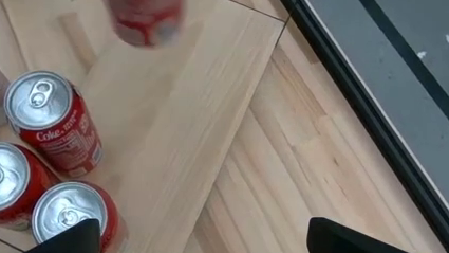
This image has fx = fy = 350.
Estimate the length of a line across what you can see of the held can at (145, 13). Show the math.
Physical size ≈ 5.7 cm
Edges: (109, 13), (183, 13)
Apparent size = 183 - 109 = 74 px
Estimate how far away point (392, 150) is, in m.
0.45
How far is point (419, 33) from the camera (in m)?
1.55
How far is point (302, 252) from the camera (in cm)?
41.7
